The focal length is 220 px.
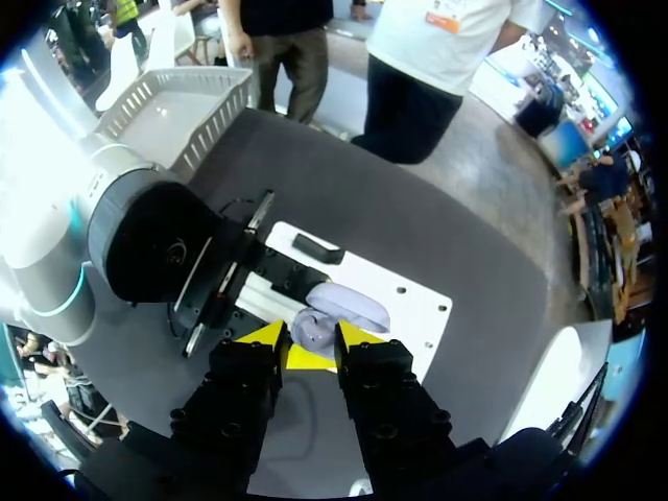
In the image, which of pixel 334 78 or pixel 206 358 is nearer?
pixel 206 358

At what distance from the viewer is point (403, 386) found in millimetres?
63

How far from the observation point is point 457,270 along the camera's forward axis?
0.32 m

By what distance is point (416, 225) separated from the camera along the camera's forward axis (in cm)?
32.8

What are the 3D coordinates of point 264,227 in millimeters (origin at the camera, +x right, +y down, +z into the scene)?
(-79, -24, 302)

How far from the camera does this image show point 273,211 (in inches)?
12.15

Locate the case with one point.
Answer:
(313, 326)

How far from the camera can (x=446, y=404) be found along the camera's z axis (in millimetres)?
260

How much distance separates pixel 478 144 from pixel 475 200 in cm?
61.8

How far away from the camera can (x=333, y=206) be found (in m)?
0.32

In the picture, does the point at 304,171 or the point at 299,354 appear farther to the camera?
the point at 304,171

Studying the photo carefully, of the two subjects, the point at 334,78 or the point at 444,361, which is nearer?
the point at 444,361

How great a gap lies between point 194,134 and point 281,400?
0.40m

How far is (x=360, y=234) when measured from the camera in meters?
0.31

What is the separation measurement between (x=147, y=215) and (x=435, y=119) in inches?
28.76

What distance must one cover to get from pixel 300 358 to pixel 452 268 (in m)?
0.30

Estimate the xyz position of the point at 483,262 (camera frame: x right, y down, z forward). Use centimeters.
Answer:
(30.0, 3.4, 32.8)

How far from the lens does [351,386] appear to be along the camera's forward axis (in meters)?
0.07
